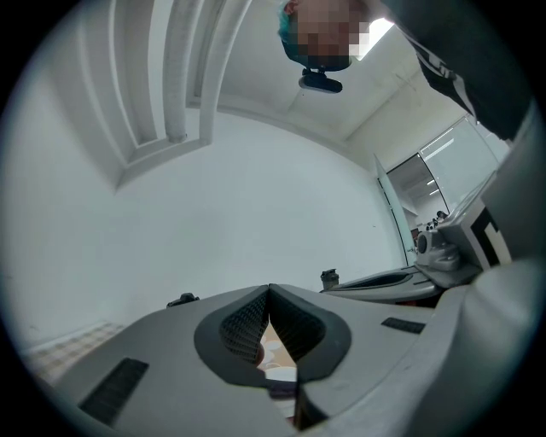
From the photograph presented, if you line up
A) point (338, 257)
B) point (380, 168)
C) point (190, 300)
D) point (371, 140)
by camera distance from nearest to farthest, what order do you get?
point (190, 300), point (338, 257), point (380, 168), point (371, 140)

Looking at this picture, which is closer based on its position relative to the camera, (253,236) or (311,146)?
(253,236)

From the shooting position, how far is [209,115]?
0.61 m

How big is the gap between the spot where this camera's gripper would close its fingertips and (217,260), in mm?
569

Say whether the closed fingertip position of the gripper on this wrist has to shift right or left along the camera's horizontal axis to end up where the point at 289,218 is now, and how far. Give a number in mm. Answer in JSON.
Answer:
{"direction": "right", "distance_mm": 97}

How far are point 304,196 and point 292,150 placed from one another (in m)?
0.52

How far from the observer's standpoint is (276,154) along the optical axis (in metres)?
1.04

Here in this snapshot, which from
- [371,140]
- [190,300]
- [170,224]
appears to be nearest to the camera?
[190,300]

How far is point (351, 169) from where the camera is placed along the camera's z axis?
160.6 cm

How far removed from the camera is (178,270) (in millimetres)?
491

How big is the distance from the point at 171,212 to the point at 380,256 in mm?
1922

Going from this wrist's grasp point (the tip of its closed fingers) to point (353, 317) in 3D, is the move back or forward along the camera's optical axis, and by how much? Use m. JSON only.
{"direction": "back", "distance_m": 0.063}

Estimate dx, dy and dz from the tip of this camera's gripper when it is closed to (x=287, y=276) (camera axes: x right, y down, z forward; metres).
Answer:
(0.073, 0.280, 0.585)

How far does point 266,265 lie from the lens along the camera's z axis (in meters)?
0.67

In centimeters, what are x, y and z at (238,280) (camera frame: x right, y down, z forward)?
(-17.3, 30.4, 58.7)

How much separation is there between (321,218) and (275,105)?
1.93 m

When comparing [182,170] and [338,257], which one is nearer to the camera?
[182,170]

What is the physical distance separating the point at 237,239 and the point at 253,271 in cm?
18.9

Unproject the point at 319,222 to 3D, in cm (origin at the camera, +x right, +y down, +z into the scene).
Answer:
(34.9, 2.8, 95.0)

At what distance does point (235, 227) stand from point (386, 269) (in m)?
1.72

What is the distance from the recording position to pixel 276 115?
160.9 centimetres

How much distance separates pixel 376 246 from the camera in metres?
1.21

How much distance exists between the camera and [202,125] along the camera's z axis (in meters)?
0.66

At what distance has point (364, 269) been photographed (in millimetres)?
999

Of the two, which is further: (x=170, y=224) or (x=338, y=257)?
(x=338, y=257)

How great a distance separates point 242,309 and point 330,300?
5.2 cm

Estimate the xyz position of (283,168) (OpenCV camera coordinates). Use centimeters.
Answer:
(8.1, -40.6, 100.1)
